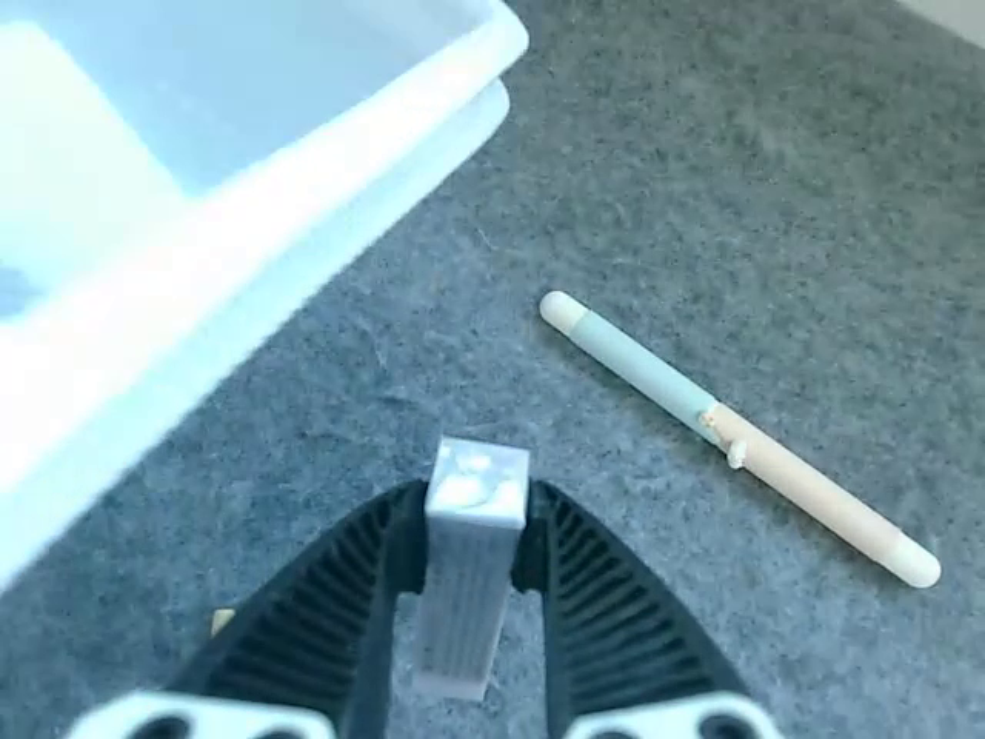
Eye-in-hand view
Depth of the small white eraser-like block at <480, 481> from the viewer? around 123 millimetres
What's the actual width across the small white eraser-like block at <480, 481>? around 15 millimetres
